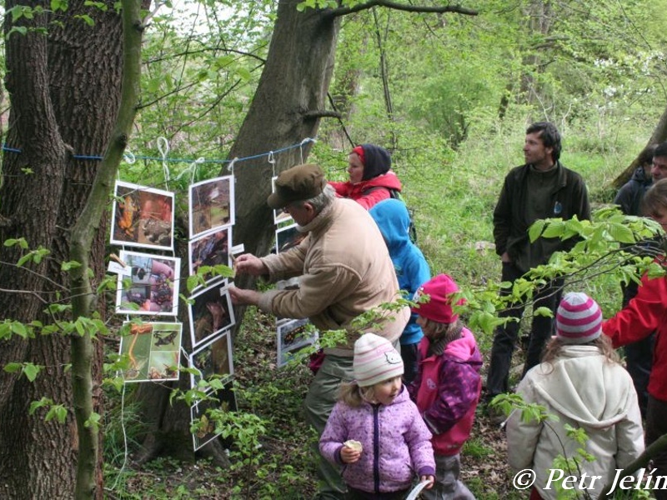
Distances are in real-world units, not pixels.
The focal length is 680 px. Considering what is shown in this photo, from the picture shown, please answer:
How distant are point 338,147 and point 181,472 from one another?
5.27 meters

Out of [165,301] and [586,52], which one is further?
[586,52]

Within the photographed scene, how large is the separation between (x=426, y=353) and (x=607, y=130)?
10.9m

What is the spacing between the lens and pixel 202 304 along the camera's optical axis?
380 cm

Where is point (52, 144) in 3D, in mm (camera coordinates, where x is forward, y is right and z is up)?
(3315, -1374, 515)

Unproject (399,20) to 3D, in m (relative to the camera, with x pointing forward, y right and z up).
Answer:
(7.59, 0.74, 2.57)

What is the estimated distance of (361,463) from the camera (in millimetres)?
3084

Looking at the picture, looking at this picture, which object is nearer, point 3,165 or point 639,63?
point 3,165

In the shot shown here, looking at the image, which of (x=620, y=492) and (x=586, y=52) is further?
(x=586, y=52)

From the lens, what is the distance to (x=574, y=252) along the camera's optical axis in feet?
7.44

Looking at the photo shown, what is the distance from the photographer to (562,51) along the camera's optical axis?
15561mm

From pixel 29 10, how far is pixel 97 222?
1.48 metres

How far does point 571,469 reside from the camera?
114 inches

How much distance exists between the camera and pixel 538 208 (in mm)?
5072

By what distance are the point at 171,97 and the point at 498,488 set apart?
3.84m

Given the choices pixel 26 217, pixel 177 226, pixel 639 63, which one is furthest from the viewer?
pixel 639 63

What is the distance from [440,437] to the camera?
139 inches

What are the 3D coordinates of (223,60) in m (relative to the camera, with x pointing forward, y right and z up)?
(2.00, -0.32, 0.56)

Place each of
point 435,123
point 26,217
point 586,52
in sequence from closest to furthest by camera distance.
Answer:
point 26,217 → point 586,52 → point 435,123

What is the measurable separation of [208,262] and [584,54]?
1003 centimetres

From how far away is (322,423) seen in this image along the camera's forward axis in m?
3.68

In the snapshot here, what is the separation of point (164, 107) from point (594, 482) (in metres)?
4.39

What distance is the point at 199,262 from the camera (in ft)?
12.1
